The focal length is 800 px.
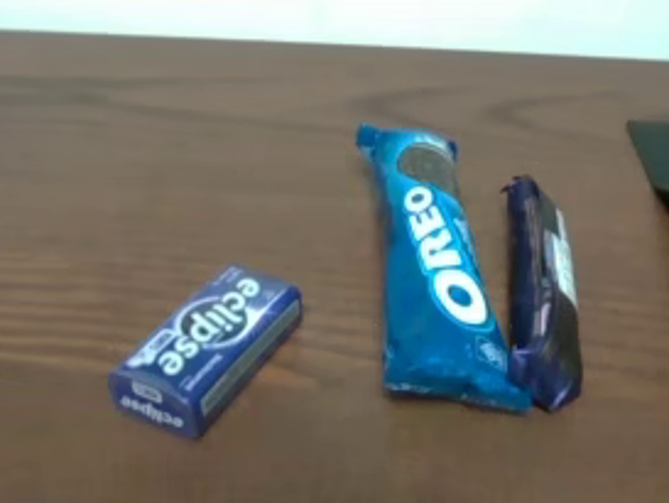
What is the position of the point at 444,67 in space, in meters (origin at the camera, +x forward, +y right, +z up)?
(0.575, 0.081, 0.133)

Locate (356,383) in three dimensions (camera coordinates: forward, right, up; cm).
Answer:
(32.8, 1.0, -5.4)

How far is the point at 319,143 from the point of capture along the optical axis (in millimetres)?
487

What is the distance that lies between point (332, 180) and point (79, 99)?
19.1 cm

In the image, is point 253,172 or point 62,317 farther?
point 253,172

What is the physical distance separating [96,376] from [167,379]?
0.05 metres

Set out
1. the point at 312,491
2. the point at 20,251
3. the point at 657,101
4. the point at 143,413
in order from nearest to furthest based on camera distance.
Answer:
the point at 312,491 → the point at 143,413 → the point at 20,251 → the point at 657,101

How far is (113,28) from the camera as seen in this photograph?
64.5 cm

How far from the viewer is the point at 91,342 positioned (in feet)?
1.16

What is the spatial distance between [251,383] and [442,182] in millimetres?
128

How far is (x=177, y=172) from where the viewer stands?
0.46 meters

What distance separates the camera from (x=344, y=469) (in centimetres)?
29.4

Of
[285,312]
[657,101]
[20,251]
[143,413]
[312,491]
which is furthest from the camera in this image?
[657,101]

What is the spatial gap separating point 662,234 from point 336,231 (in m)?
0.17

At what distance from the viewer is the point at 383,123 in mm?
507

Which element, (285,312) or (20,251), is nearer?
(285,312)

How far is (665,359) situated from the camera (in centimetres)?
33.3

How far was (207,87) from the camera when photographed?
21.64 inches

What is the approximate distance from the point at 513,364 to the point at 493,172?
182mm

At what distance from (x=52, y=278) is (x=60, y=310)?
0.02 m

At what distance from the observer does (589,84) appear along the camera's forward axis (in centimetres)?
55.2

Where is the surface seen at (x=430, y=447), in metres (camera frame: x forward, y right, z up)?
(0.300, 0.037, -0.075)

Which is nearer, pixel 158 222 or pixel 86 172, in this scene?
pixel 158 222
